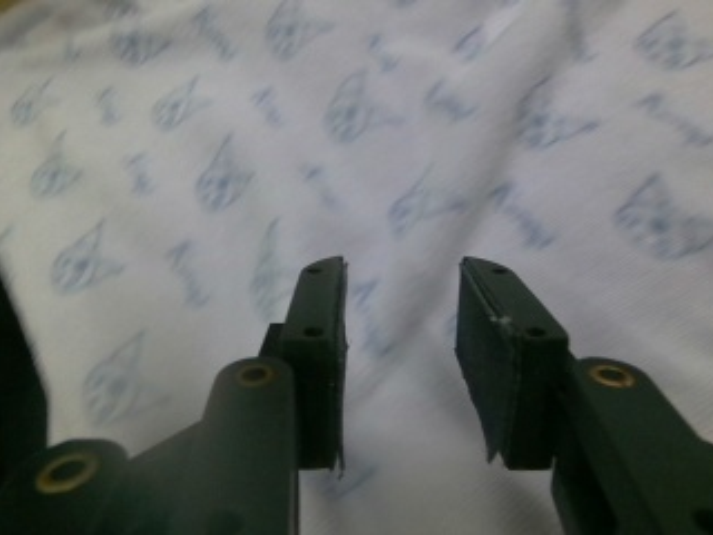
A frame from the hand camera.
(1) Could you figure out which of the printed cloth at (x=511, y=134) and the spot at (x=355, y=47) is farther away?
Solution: spot at (x=355, y=47)
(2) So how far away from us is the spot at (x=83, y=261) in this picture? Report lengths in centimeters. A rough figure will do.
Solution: 18
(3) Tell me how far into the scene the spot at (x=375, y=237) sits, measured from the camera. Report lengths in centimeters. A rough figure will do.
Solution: 17
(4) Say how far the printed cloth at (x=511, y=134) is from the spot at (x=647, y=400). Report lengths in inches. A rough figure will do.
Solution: 5
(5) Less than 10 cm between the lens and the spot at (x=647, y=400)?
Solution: Yes.
